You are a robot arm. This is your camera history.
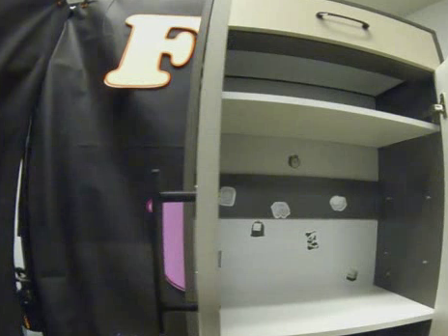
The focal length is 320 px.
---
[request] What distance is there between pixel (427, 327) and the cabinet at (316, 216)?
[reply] About 40.4 centimetres apart.
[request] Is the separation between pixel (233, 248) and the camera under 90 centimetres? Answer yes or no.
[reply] yes
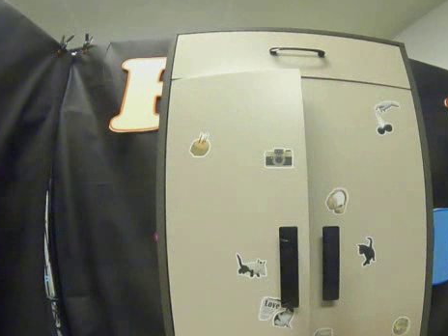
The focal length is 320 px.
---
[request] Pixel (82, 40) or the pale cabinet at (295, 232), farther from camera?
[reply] The more distant is pixel (82, 40).
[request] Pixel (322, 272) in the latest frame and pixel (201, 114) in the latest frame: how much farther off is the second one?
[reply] Something like 8.9 centimetres.
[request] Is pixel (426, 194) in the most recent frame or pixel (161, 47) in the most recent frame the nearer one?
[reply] Pixel (426, 194) in the most recent frame is the nearer one.
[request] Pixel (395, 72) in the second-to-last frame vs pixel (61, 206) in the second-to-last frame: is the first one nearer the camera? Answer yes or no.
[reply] yes
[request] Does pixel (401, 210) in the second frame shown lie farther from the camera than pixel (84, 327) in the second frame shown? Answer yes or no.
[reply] no
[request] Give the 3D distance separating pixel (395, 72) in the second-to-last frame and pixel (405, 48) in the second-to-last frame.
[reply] Looks like 7.8 centimetres.
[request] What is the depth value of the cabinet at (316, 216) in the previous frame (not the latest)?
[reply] The cabinet at (316, 216) in the previous frame (not the latest) sits about 73.2 centimetres away.
